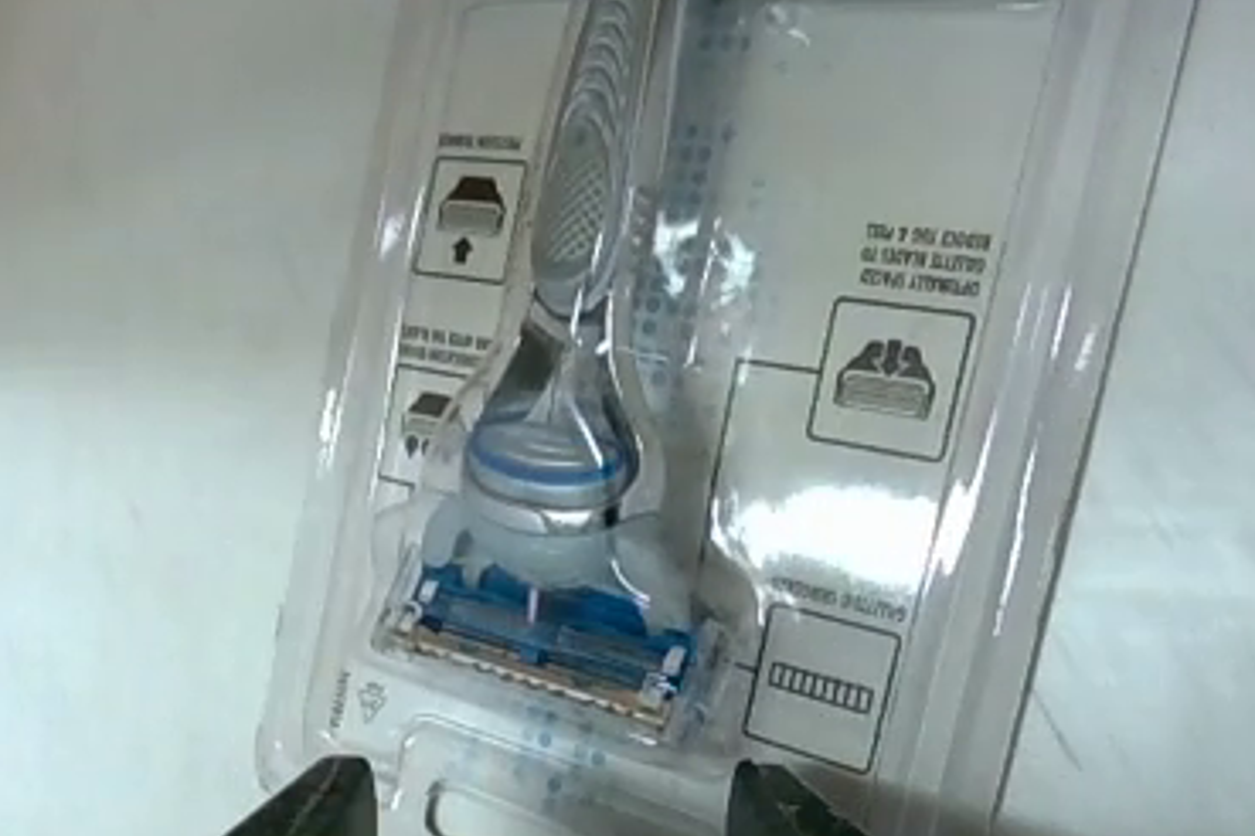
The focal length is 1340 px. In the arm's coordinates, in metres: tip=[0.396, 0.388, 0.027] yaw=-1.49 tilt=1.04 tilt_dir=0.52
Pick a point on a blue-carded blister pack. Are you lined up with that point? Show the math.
Blue-carded blister pack: pixel (783, 90)
Where the gripper would land if lowered vertically: (614, 761)
Error right in the picture ≈ 0.021 m
Error up in the picture ≈ 0.080 m
Picture right, in the arm's axes = (cos(yaw), sin(yaw)) = (cos(-1.49), sin(-1.49)) = (0.081, -0.997)
Picture up, in the arm's axes = (-sin(yaw), cos(yaw)) = (0.997, 0.081)
Move = error right · picture right + error up · picture up = 0.021 · (0.081, -0.997) + 0.080 · (0.997, 0.081) = (0.081, -0.014) m
New position = tip + move = (0.396, 0.388) + (0.081, -0.014) = (0.477, 0.374) m
Length of the move = √(0.081² + (-0.014)²) = 0.082 m
Lined up (within 0.02 m)? 0.082 ≥ 0.02, so no
